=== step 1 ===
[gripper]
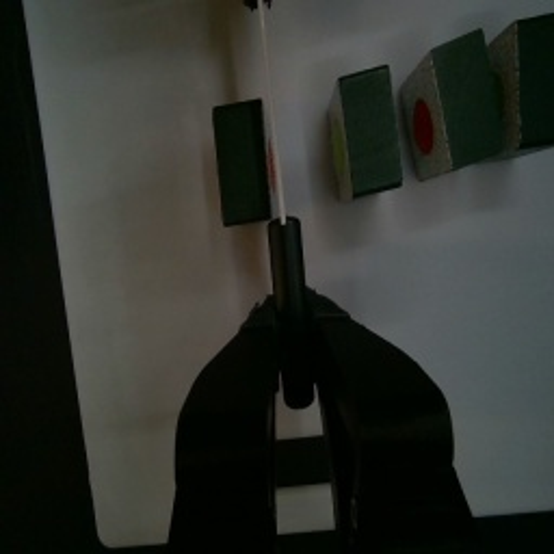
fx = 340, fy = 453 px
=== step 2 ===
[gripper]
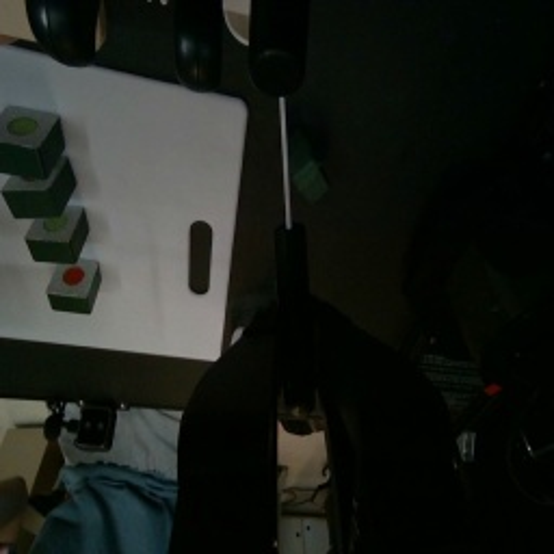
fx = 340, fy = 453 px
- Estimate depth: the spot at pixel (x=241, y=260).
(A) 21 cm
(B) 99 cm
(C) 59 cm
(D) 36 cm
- (D) 36 cm
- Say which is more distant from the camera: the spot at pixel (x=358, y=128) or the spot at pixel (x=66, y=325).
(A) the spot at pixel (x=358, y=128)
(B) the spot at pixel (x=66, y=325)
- (B) the spot at pixel (x=66, y=325)
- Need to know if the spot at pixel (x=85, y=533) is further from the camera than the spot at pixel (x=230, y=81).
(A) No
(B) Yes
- (B) Yes
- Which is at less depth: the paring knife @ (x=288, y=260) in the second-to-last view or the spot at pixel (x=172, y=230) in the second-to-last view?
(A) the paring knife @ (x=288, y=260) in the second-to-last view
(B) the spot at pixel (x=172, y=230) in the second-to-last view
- (A) the paring knife @ (x=288, y=260) in the second-to-last view
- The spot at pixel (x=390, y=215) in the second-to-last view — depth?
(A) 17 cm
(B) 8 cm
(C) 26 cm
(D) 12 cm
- (A) 17 cm
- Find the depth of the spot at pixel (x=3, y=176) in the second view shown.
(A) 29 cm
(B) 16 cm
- (A) 29 cm
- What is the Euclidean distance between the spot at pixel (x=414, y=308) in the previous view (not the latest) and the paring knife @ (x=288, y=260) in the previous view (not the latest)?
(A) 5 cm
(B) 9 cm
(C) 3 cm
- (B) 9 cm
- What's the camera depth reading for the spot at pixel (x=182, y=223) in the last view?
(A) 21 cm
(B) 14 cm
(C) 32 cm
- (C) 32 cm
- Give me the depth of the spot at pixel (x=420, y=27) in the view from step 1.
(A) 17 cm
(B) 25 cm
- (A) 17 cm
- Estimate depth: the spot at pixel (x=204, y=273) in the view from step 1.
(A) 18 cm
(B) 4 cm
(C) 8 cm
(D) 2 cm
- (A) 18 cm
